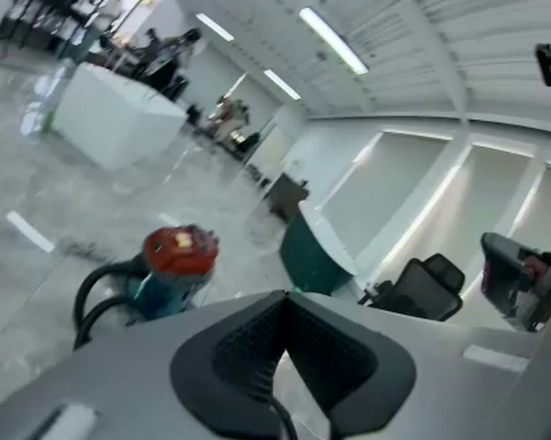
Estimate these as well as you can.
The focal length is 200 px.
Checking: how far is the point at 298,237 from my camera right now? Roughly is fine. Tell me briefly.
The camera is 2.3 m from the point at 298,237.
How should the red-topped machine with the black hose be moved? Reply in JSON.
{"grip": "top handle", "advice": "keep it upright and don't pull it by the hose"}
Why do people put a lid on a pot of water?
A lid traps heat, so the water boils faster.
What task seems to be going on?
No clear task is visible, but the gripper is held over a grey surface in a large workspace.
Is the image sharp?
No, somewhat blurry
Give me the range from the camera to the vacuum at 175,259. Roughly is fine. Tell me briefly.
Maybe 0.7 m.
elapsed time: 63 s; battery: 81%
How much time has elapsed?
63 seconds have elapsed.
